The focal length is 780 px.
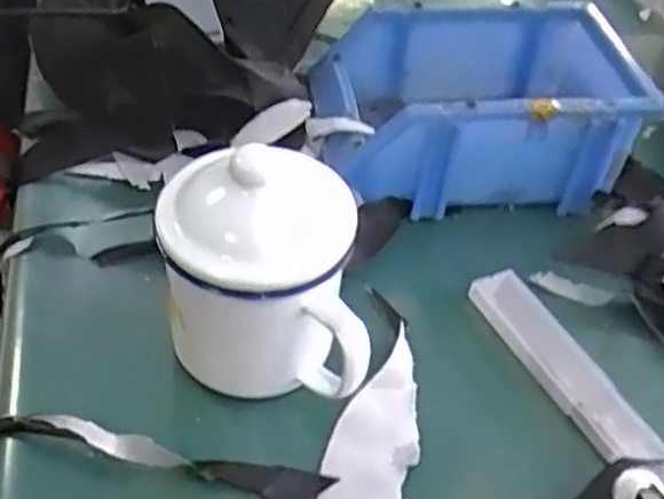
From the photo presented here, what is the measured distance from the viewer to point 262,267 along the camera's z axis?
0.307 meters

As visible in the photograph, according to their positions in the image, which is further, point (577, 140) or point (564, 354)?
point (577, 140)

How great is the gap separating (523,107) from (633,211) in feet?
0.316

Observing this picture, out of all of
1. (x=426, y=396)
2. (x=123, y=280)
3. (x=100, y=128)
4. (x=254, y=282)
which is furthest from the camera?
(x=100, y=128)

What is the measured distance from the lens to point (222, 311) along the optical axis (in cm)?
34.5

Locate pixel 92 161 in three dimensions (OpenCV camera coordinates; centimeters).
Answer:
(-14.6, -5.3, 46.5)

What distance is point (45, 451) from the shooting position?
0.332m

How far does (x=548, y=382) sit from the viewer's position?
0.383 m

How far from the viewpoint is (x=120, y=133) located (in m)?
0.487

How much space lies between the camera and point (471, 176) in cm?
45.3

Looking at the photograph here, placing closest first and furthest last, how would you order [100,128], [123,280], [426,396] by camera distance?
[426,396], [123,280], [100,128]

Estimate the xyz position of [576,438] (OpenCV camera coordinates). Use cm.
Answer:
(11.0, 8.6, 37.4)

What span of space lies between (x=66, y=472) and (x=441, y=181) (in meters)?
0.251

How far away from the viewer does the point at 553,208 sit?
48.4cm

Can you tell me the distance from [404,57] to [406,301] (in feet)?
0.598

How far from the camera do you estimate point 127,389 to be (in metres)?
0.434

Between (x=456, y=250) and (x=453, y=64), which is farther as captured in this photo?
(x=453, y=64)

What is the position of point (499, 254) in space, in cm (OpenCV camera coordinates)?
(9.5, 0.3, 46.0)

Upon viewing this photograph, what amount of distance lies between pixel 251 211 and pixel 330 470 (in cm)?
11.8

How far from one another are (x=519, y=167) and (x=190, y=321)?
0.217m

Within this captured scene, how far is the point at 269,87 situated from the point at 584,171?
0.187 meters

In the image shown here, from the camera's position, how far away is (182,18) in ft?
1.612

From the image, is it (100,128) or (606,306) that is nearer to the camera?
(606,306)
